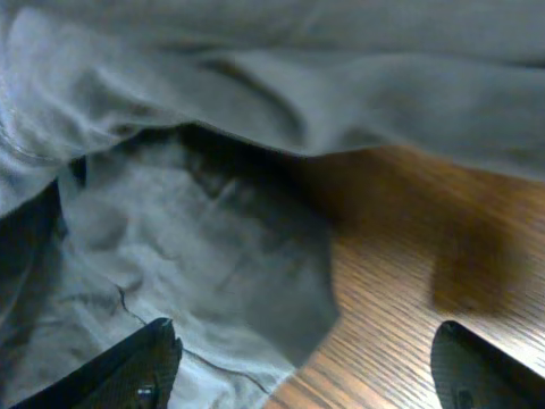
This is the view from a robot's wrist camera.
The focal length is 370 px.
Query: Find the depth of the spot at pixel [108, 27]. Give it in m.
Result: Approximately 0.113 m.
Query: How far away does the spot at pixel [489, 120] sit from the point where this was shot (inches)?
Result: Around 3.4 in.
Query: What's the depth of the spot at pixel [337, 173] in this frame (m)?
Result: Estimated at 0.113 m.
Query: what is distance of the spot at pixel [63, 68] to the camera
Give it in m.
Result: The camera is 0.119 m from the spot at pixel [63, 68].
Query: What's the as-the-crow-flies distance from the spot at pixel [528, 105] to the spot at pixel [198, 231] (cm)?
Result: That's roughly 10.2 cm.
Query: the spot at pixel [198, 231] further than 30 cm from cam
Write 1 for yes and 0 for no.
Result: 0
